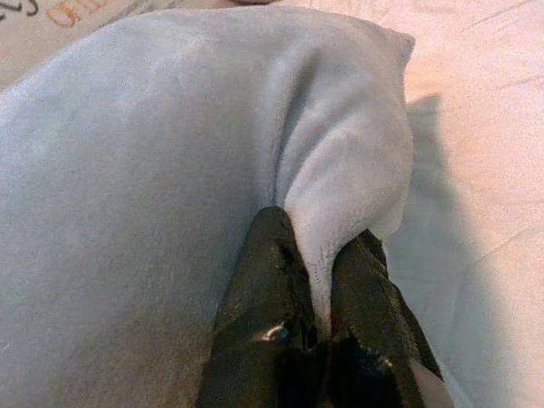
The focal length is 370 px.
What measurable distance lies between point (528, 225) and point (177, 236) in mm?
217

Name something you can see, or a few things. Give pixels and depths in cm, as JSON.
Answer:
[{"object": "grey pillow", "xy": [167, 166], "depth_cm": 9.2}]

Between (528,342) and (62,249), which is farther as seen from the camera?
(528,342)

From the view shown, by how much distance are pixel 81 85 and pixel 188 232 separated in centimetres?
5.6

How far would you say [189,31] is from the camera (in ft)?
0.412

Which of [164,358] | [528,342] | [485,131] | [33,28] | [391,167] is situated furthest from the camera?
[33,28]

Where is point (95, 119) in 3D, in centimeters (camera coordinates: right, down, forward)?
(-4.6, -2.2, 9.7)

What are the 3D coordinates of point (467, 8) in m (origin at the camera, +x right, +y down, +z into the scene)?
(0.226, -0.226, 0.427)

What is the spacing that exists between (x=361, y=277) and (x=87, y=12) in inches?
29.78

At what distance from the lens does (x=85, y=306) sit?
0.071m

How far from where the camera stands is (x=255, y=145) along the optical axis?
104 mm

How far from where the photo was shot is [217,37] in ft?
0.407

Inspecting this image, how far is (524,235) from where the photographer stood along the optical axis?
0.704ft

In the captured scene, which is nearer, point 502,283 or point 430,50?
point 502,283

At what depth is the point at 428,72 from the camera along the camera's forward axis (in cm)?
37.4

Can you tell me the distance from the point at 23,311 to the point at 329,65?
0.109 m

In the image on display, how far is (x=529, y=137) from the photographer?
260mm

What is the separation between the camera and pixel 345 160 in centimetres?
9.4
